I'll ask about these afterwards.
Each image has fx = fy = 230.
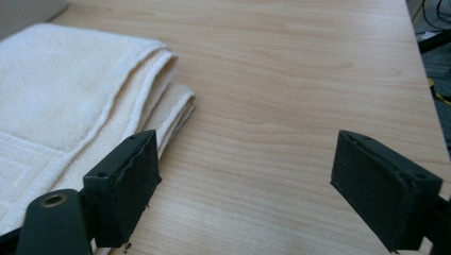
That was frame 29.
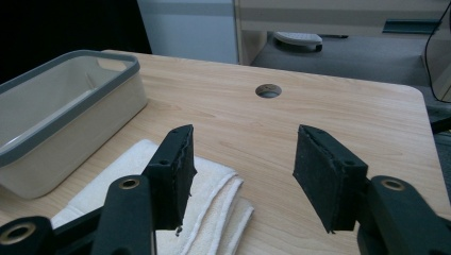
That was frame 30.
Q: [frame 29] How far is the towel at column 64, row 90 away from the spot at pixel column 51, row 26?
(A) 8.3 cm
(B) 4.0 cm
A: (A)
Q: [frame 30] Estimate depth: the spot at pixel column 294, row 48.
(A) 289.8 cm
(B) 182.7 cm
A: (B)
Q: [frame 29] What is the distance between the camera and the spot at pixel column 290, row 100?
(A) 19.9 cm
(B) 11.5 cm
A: (A)
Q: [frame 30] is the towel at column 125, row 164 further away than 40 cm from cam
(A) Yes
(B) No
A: (B)
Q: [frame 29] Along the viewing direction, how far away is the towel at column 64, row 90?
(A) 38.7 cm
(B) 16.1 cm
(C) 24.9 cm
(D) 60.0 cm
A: (B)
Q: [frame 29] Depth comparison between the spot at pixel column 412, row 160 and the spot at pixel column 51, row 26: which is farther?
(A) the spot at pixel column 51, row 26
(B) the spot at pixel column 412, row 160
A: (A)
